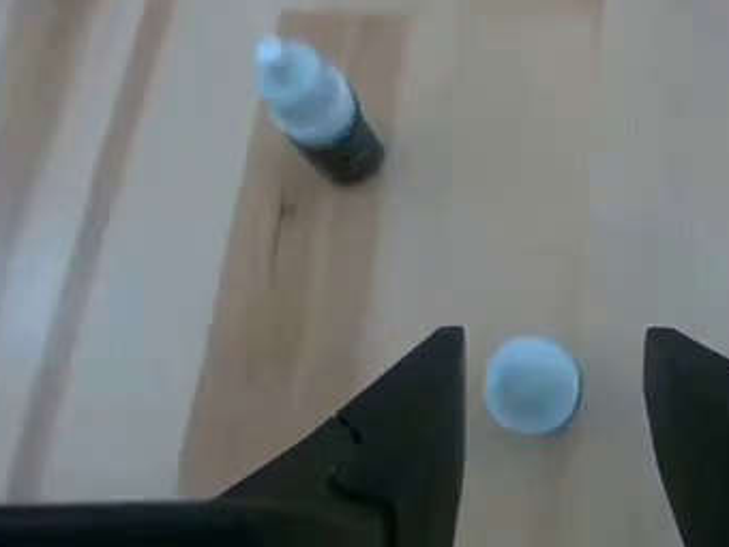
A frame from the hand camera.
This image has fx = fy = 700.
- How far away does pixel (91, 151) sit from the point where this was shot?
- ~20.8 cm
- How far away does the standing bottle at (532, 382) sit from the point where this was shot?
- ~11.4 cm
- How far away does pixel (646, 69) sit from the point where this was shot?
- ~16.5 cm
- How far away does pixel (84, 247) sit from the point where this was shot?
- ~20.0 cm
- How far away does pixel (63, 131) sit from the point where this was shot?
- ~21.2 cm
- How far away does pixel (20, 397) sit from the point where this was shot?
- ~19.5 cm
- How far away does pixel (451, 303) sit from the point where this was shot?
- ~16.6 cm
- How much distance separates the camera from pixel (646, 1)?
- ~16.9 cm
